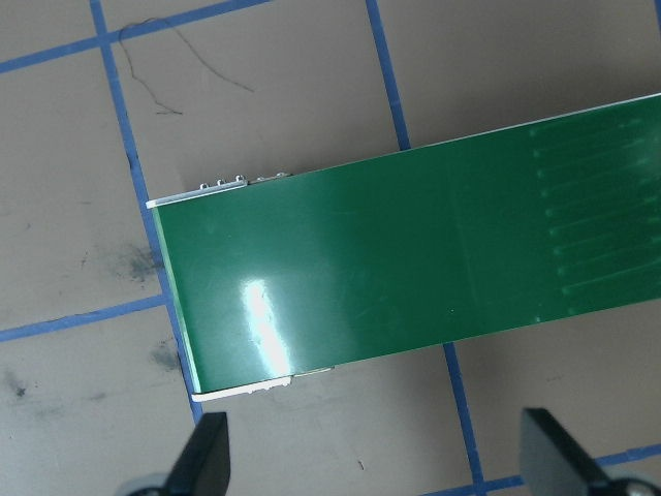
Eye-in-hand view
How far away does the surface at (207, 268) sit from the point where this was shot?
The surface at (207, 268) appears at a camera distance of 36.8 centimetres.
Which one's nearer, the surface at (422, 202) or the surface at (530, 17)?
In the depth comparison of the surface at (422, 202) and the surface at (530, 17), the closer one is the surface at (422, 202).
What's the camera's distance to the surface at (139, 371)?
The surface at (139, 371) has a depth from the camera of 44.8 centimetres.
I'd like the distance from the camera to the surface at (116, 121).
The distance from the camera to the surface at (116, 121) is 43.5 centimetres.
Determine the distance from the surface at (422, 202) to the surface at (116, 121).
The Euclidean distance from the surface at (422, 202) to the surface at (116, 121) measures 28.8 centimetres.
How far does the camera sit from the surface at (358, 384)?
The distance from the camera to the surface at (358, 384) is 44.2 centimetres.
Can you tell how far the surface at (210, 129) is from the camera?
The distance between the camera and the surface at (210, 129) comes out to 43.3 centimetres.
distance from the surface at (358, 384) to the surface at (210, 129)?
The actual distance between the surface at (358, 384) and the surface at (210, 129) is close to 27.0 centimetres.
